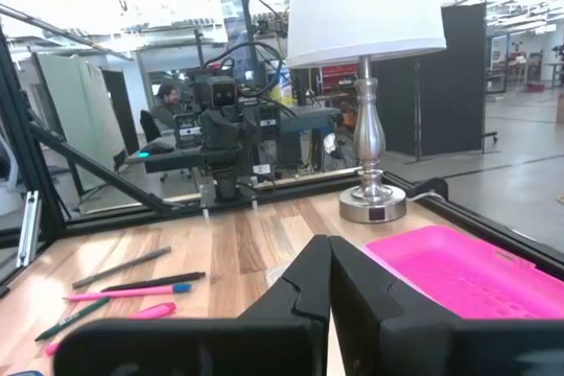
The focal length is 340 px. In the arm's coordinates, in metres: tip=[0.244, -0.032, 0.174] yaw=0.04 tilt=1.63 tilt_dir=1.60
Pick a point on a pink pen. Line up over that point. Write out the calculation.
Pink pen: pixel (182, 287)
Spot straight below the gripper: below the picture
Offset right in the picture: about -0.176 m
Offset up in the picture: about 0.300 m
Picture right, in the arm's axes = (cos(yaw), sin(yaw)) = (cos(0.04), sin(0.04)) = (0.999, 0.040)
Picture up, in the arm's axes = (-sin(yaw), cos(yaw)) = (-0.040, 0.999)
Move = offset right * picture right + offset up * picture up = -0.176 * (0.999, 0.040) + 0.300 * (-0.040, 0.999) = (-0.188, 0.293) m
New position = tip + move = (0.244, -0.032) + (-0.188, 0.293) = (0.056, 0.261) m
Length of the move = sqrt((-0.188)^2 + 0.293^2) = 0.348 m
Already lined up (within 0.02 m)? 0.348 >= 0.02, so no
